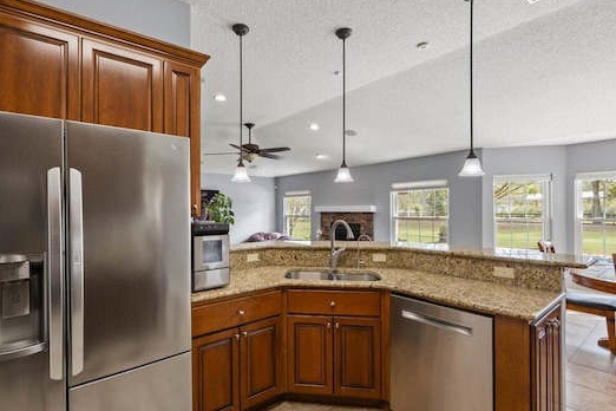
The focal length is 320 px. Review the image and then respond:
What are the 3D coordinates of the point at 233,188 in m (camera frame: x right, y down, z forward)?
(-2.19, -0.49, 9.16)

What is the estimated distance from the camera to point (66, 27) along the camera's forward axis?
161 cm

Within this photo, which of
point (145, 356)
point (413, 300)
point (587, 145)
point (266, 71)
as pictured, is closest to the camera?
point (145, 356)

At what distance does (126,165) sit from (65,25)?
35.8 inches

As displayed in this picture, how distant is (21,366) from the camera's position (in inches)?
44.0

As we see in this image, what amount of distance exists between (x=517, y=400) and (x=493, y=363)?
0.19 meters

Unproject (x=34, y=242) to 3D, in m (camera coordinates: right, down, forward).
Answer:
(-1.03, 0.14, 1.14)

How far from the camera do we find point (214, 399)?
195 cm

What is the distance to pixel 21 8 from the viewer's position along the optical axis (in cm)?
148

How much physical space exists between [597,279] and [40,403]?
409cm

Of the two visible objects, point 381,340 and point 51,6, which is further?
point 381,340

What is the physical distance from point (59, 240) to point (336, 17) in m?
2.21

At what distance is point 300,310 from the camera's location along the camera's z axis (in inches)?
90.7

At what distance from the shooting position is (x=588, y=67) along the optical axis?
11.4 feet

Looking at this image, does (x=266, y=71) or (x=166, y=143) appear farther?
(x=266, y=71)

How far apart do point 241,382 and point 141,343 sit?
0.90 meters

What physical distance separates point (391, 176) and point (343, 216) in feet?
4.95

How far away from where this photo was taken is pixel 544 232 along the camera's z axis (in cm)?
563

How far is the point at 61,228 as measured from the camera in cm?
120

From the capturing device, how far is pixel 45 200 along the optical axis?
1.17m

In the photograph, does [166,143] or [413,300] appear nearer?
[166,143]

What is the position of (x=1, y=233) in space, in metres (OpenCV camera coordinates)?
(-1.11, 0.10, 1.08)

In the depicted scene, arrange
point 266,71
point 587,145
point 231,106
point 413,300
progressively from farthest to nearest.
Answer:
point 587,145 > point 231,106 > point 266,71 > point 413,300
